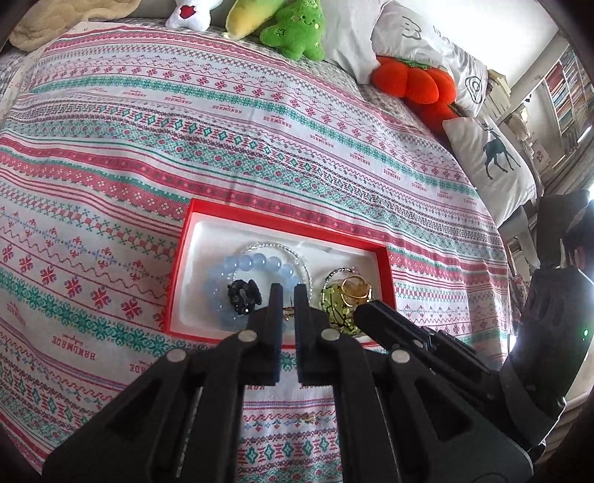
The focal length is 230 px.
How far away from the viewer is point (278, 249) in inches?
7.14

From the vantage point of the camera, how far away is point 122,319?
0.447 ft

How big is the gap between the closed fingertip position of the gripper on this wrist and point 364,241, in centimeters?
10.4

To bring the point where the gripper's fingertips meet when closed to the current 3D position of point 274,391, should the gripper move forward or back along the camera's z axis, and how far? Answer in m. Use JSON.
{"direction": "forward", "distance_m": 0.030}

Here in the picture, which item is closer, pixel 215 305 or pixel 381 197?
pixel 215 305

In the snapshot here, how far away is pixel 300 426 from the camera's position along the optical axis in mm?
154

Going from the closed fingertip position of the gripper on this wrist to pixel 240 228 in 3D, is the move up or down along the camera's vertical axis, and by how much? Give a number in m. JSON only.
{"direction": "up", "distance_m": 0.040}

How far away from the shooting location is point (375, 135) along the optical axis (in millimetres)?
359

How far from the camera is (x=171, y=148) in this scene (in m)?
0.206

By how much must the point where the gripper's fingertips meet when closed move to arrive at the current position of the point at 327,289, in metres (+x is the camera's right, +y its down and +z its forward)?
(0.034, 0.010, 0.053)

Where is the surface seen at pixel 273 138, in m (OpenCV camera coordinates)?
(-0.017, -0.123, 0.272)

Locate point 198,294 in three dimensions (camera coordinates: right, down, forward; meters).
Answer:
(-0.059, 0.039, 0.142)

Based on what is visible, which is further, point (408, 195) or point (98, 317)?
point (408, 195)

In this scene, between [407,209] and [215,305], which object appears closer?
[215,305]

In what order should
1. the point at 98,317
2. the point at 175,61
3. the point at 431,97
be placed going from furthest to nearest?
the point at 431,97 > the point at 175,61 > the point at 98,317

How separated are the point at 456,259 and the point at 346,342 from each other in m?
0.401

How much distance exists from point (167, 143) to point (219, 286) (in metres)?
0.163

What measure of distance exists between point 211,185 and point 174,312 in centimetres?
13.3

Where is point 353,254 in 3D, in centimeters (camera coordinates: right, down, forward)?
(6.1, 1.8, 20.7)

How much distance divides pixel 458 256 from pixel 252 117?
442 mm

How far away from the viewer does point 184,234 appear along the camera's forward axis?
0.455ft

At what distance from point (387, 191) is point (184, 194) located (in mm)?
300

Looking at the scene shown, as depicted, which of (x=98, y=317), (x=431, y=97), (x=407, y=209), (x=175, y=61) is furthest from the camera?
(x=431, y=97)

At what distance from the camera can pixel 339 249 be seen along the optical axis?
201 millimetres

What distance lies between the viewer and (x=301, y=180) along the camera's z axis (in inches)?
10.07

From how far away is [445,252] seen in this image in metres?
0.347
